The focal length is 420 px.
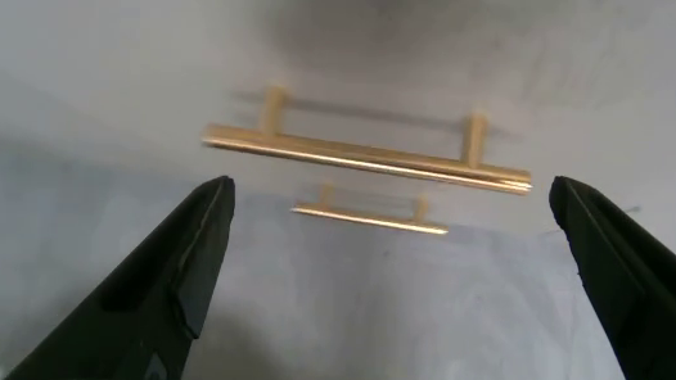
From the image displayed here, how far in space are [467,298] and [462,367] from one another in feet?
0.299

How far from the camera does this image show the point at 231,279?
592 mm

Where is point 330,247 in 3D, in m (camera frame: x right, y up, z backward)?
(-0.009, -0.081, -0.591)

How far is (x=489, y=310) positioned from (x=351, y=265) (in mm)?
198

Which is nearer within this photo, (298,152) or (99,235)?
(298,152)

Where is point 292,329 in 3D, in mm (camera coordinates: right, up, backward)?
(-61, -190, -571)

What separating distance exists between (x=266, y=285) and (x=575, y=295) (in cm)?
42.8

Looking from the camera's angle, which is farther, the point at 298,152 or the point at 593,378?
the point at 593,378

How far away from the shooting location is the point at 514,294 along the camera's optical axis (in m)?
0.560

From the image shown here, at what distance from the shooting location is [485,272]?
1.865ft

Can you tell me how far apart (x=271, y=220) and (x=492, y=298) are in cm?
32.8

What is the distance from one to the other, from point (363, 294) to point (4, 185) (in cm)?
55.6

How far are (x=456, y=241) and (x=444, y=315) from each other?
102mm

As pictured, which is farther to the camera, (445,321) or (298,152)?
(445,321)

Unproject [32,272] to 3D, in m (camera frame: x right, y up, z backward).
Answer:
(-0.432, -0.118, -0.618)

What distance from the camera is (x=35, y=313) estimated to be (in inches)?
23.97

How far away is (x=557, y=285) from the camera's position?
55.9cm

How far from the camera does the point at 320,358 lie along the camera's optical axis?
56.1 cm

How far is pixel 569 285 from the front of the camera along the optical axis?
560 millimetres

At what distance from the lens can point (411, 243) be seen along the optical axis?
1.920 ft

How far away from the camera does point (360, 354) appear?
557 mm
